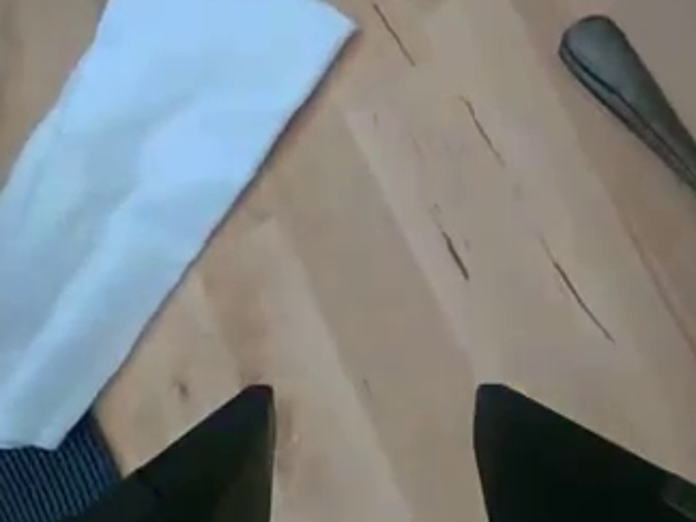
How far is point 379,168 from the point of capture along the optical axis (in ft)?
0.88

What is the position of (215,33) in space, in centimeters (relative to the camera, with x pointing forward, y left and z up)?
(30.7, 5.9, 10.0)

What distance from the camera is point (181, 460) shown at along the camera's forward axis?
7.4cm

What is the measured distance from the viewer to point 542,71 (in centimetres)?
24.6

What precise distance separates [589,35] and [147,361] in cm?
21.7

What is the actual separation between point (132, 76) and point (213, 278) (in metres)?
0.11

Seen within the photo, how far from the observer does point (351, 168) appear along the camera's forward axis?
27.3cm

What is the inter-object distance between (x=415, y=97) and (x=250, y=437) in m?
0.20

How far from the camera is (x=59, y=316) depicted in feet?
0.99

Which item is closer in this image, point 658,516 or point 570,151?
point 658,516

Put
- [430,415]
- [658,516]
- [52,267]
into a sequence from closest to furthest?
[658,516] → [430,415] → [52,267]

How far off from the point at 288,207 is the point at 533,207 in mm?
96

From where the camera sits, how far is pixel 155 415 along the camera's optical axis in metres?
0.30

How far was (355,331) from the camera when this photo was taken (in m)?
0.26

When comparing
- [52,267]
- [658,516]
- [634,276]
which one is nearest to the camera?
[658,516]

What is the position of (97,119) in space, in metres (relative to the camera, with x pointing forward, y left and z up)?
(0.326, 0.119, 0.067)

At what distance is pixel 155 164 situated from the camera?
0.31 metres

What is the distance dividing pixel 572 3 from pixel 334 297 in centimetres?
13.2

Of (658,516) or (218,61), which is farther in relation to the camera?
(218,61)

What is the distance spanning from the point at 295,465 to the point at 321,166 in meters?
0.12

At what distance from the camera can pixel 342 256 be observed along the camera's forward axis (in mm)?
269

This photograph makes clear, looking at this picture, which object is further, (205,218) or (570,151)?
(205,218)

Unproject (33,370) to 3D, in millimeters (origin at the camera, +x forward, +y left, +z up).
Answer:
(295, 138, -48)
